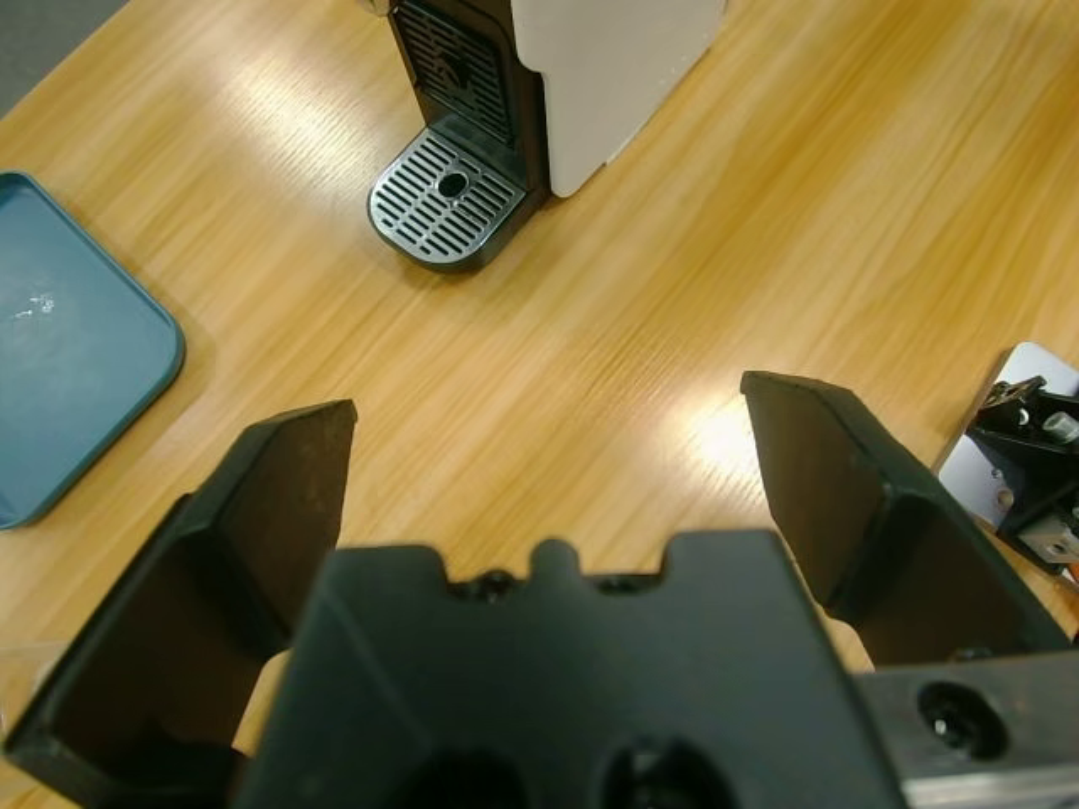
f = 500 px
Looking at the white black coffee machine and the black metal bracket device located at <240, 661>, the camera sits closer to the black metal bracket device.
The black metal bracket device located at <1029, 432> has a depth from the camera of 26 cm.
